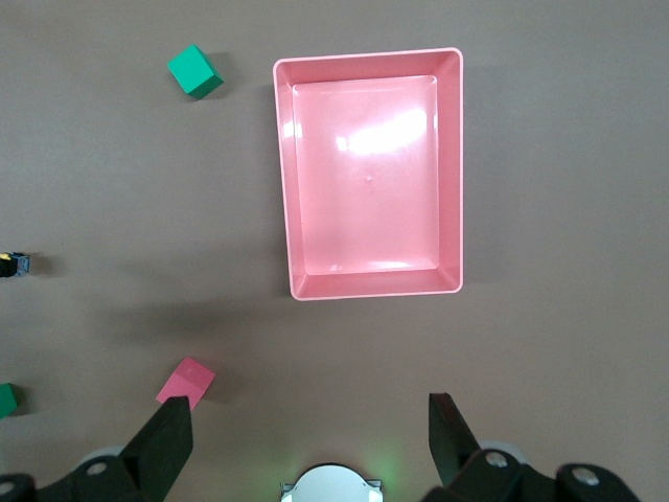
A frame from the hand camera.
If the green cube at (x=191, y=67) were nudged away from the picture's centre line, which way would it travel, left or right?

Left

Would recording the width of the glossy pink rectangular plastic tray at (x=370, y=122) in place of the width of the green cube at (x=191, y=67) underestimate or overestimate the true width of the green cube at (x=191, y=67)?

Overestimate

